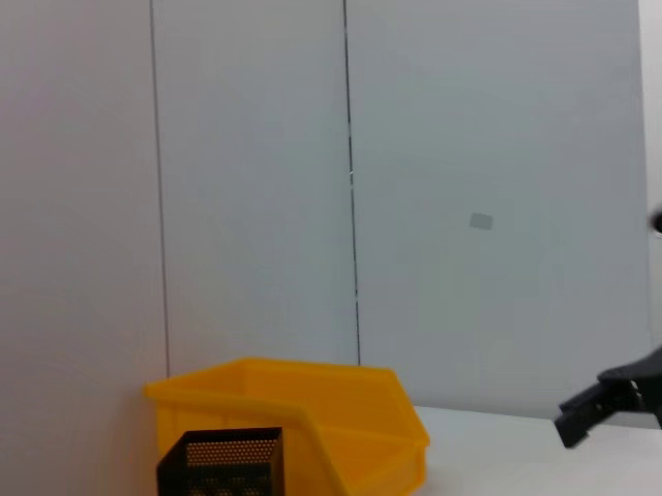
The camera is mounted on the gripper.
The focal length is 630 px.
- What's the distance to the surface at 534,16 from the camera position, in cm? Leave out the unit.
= 84.9
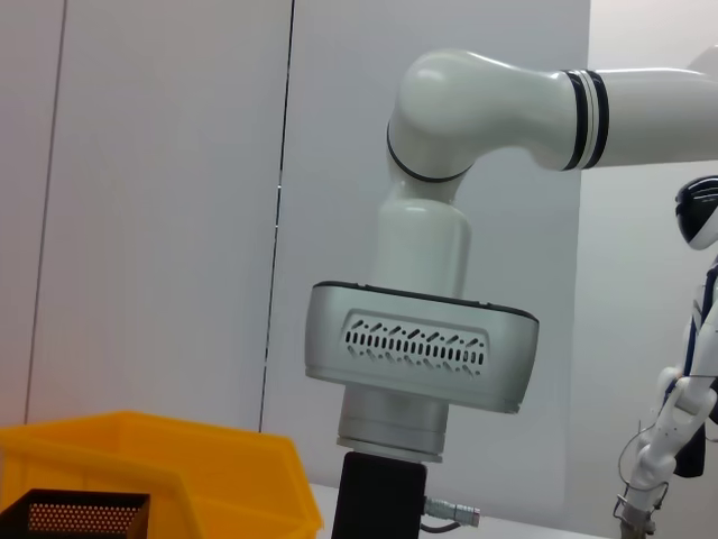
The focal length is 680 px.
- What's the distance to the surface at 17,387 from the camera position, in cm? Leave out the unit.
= 56.5
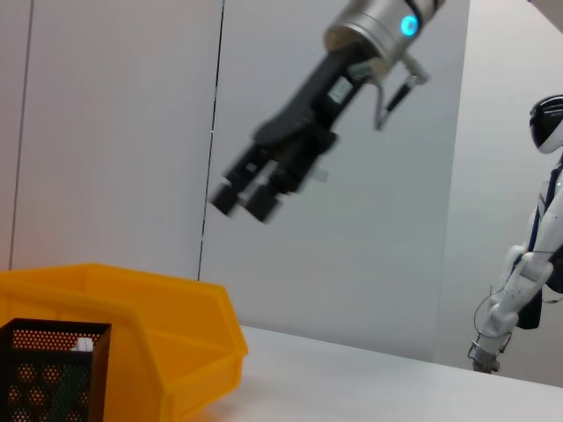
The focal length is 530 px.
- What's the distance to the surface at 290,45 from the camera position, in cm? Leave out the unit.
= 87.8
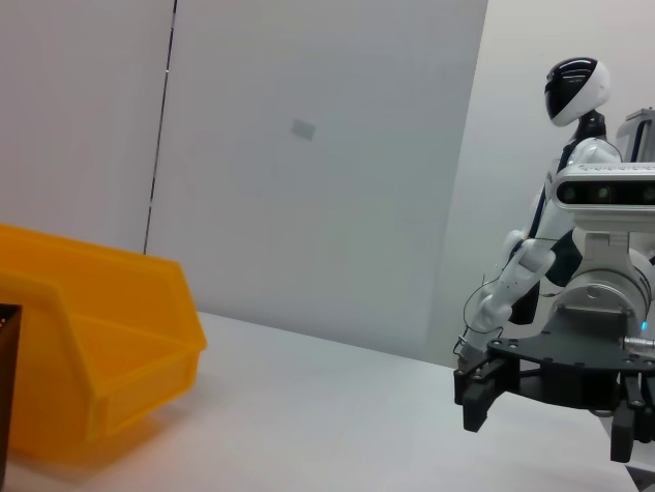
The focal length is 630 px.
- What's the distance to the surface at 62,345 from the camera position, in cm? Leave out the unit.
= 37.9
